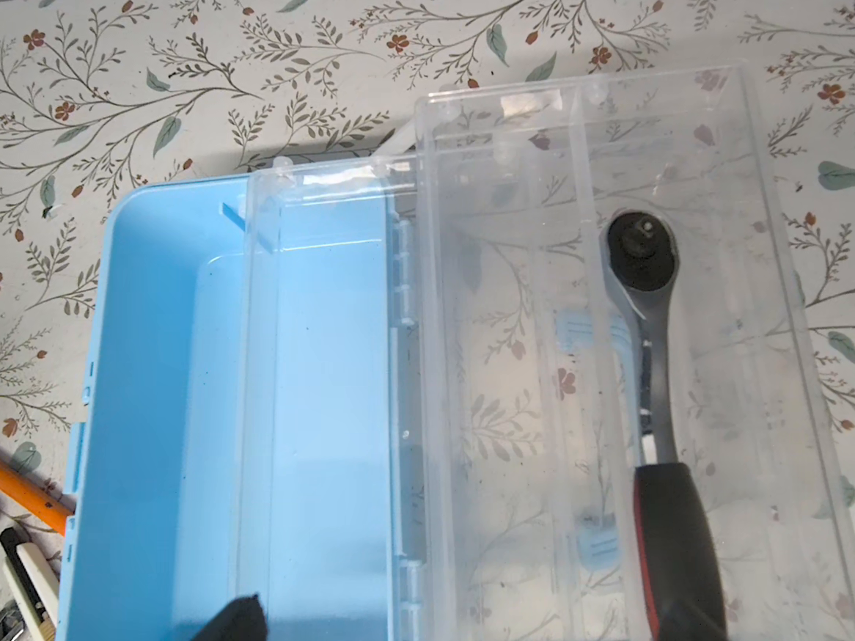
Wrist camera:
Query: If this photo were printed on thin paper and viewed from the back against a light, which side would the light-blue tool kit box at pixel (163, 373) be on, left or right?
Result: right
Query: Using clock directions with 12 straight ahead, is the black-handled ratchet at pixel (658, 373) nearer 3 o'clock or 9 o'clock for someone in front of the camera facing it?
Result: 9 o'clock
